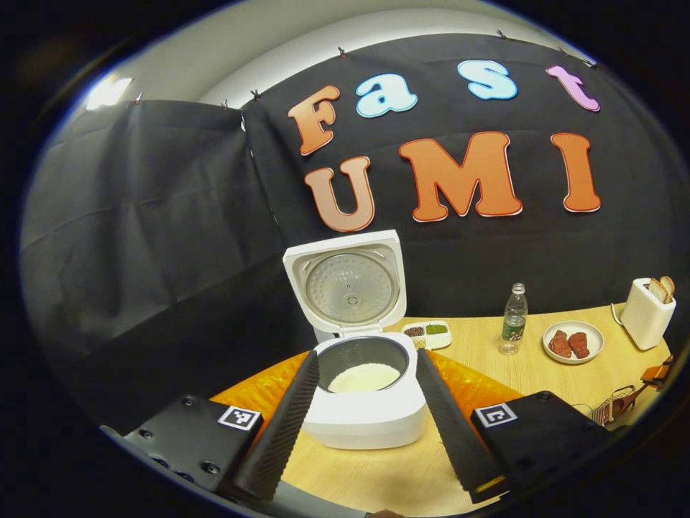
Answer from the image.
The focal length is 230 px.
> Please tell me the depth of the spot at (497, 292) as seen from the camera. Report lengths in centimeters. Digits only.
64.4
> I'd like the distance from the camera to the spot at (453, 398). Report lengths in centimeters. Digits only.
7.7
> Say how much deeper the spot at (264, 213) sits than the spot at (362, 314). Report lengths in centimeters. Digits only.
52.6
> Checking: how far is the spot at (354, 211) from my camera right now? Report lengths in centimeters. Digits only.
86.9
